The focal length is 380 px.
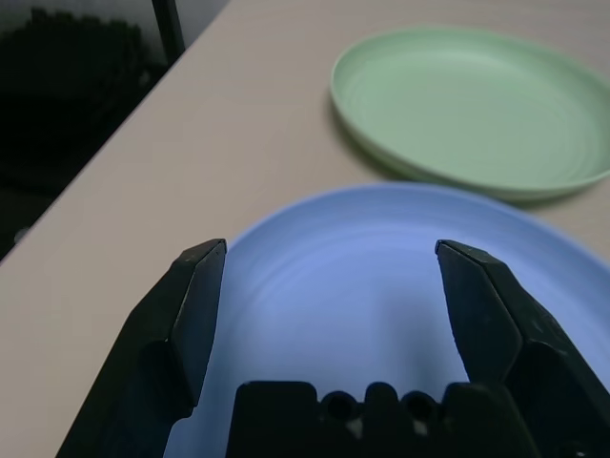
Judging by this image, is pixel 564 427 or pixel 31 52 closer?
pixel 564 427

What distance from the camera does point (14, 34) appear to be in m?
1.432

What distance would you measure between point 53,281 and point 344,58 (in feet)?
0.759

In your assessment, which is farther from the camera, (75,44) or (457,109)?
(75,44)

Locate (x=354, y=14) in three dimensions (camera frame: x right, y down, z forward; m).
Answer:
(0.050, -0.220, 0.381)

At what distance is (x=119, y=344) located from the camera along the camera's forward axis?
7.5 centimetres

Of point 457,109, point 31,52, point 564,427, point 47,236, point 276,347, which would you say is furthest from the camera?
point 31,52

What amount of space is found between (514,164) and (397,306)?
128 mm

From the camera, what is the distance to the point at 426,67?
0.300 metres

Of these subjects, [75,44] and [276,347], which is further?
[75,44]

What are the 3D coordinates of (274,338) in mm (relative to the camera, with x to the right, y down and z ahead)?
(-13, 44, 153)

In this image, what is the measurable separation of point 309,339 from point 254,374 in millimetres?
26

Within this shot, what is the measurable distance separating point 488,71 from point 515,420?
304 millimetres

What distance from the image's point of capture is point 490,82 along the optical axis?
0.942 feet

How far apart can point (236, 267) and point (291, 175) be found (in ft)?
0.255

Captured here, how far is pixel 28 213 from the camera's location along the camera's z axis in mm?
903

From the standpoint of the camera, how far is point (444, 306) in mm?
165

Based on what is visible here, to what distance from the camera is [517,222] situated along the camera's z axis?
177 mm

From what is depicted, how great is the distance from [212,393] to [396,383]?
7.0 cm

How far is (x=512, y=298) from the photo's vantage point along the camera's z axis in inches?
3.45

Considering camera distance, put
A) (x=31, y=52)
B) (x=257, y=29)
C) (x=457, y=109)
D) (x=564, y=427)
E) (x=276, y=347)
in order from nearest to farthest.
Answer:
(x=564, y=427), (x=276, y=347), (x=457, y=109), (x=257, y=29), (x=31, y=52)

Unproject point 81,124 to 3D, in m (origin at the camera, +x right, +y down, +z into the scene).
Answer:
(-0.719, -0.339, 1.197)

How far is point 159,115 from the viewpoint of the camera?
0.262 m
